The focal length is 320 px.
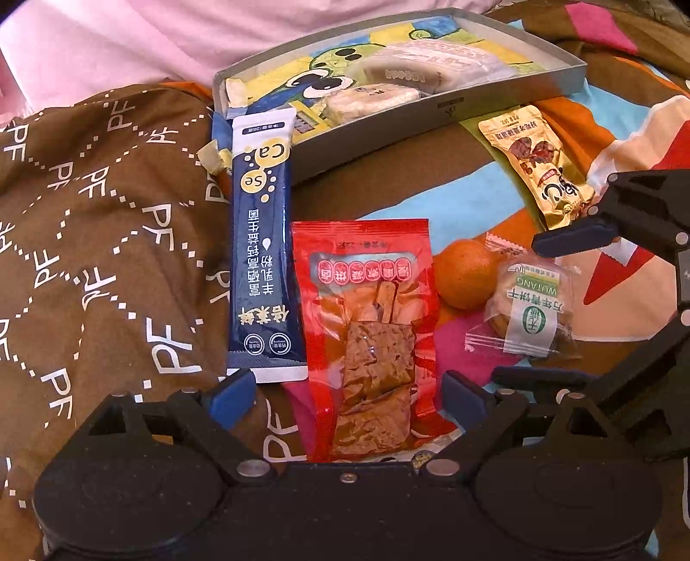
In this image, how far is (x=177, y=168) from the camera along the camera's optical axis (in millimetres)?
203

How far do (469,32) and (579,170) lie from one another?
0.941ft

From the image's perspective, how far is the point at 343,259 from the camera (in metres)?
0.18

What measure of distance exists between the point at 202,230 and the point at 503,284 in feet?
0.61

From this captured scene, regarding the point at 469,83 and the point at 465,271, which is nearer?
the point at 465,271

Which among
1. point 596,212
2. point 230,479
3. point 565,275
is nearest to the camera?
point 230,479

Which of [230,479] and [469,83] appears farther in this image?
[469,83]

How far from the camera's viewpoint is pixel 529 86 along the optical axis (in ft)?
0.65

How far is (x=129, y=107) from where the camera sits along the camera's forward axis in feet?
0.65

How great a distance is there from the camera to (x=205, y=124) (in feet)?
0.77

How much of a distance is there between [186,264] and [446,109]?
211 millimetres

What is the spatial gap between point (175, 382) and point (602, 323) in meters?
0.23

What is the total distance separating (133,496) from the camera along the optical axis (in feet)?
0.14

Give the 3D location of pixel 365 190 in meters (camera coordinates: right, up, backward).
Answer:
(0.012, 0.072, -0.209)

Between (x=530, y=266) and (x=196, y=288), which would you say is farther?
(x=196, y=288)

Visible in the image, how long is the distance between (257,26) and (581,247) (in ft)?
1.43

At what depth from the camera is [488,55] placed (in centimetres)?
20.7

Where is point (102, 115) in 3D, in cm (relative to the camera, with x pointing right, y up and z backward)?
(-20.7, 15.3, -17.8)

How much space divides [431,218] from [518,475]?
16.3cm

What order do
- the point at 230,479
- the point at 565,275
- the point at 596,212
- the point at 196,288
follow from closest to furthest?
the point at 230,479 < the point at 596,212 < the point at 565,275 < the point at 196,288

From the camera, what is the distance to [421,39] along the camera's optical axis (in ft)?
0.80

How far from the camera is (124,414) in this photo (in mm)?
70

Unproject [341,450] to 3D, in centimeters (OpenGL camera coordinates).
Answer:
(-0.3, -6.8, -13.3)
